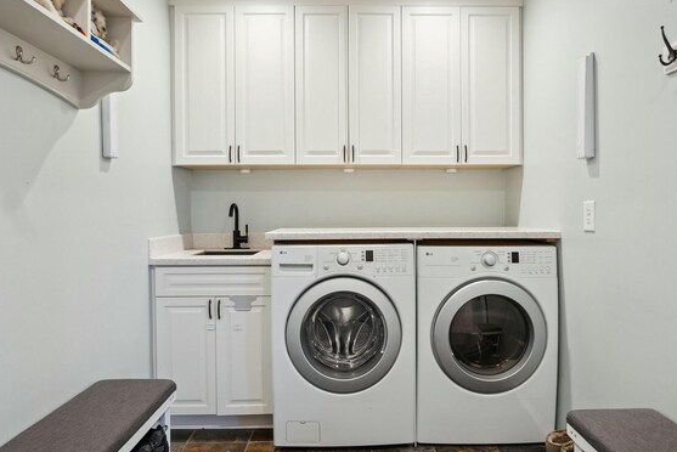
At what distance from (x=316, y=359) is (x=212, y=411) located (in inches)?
26.0

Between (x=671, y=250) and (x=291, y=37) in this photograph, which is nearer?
(x=671, y=250)

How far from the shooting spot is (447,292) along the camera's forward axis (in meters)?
1.93

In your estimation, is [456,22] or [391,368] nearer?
[391,368]

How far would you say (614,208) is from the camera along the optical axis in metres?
1.51

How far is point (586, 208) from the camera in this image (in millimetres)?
1692

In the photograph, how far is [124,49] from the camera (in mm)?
1496

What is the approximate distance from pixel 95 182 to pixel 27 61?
1.75ft

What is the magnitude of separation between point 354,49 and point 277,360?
1.78m

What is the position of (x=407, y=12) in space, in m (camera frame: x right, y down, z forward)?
(0.41, -1.27, 2.37)

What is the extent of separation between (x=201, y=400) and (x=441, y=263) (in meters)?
1.41

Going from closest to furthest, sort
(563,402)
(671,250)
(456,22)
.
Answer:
(671,250), (563,402), (456,22)

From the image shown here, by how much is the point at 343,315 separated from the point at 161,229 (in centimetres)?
113

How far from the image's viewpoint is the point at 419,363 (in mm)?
1951

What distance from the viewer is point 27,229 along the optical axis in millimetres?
1304

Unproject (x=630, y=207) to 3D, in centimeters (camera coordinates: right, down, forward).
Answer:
(104, -7, 142)

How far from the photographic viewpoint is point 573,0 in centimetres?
179

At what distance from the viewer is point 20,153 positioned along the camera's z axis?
127cm

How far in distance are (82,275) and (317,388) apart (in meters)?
1.11

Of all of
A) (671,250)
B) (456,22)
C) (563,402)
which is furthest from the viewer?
(456,22)

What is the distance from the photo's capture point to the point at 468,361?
1.96 meters

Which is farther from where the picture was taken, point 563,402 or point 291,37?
point 291,37

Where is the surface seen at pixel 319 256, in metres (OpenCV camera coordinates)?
(-0.09, 0.15, 1.93)
